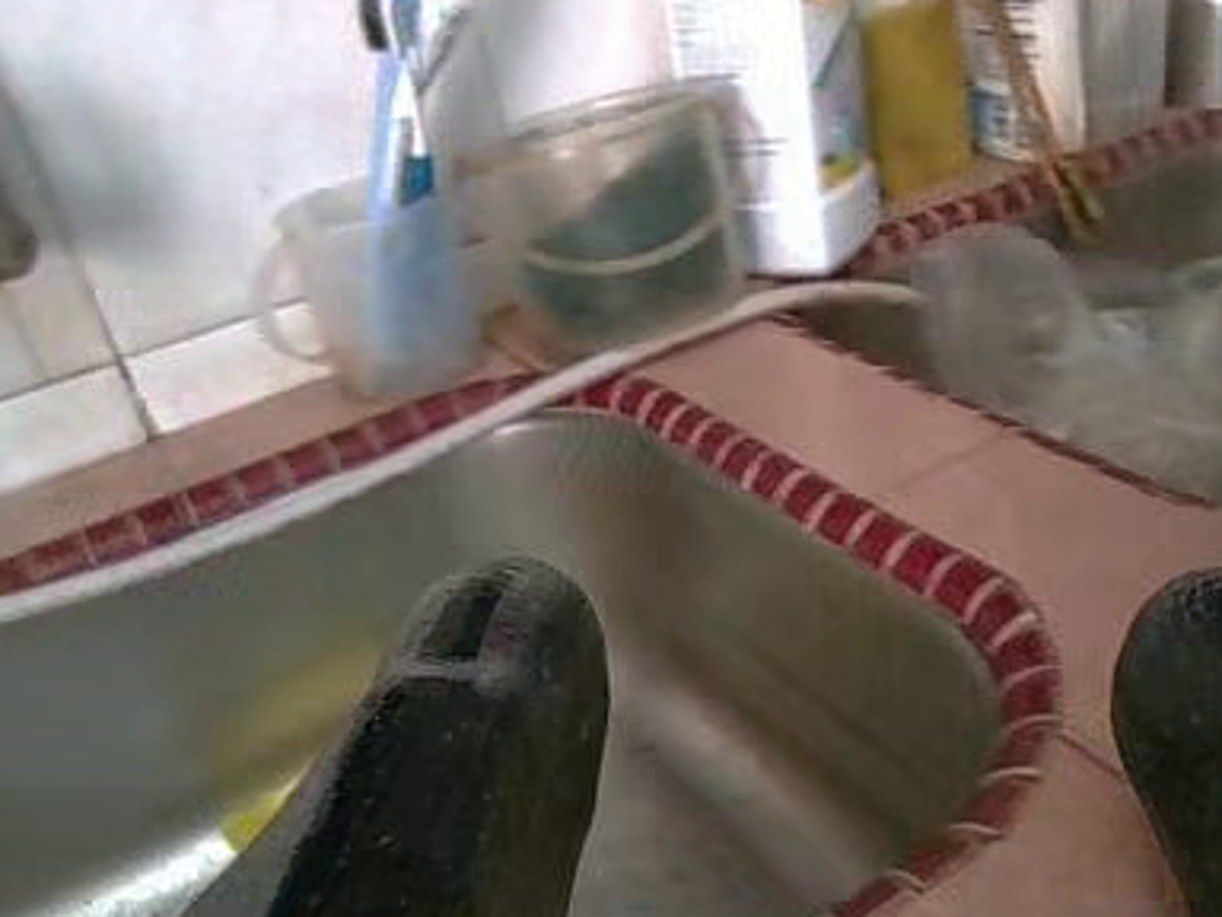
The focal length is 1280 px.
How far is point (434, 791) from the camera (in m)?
0.070
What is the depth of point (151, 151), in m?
0.510
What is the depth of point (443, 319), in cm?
53.9
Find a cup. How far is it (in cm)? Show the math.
Position in the image: (386, 291)
Opposite edges: (367, 189), (367, 396)
Size in pixels = 396 - 189 = 207 px
Actual size ≈ 8.6 cm
Depth = focal length × actual size / size in pixels = 1280 × 8.6 / 207 = 53.2 cm
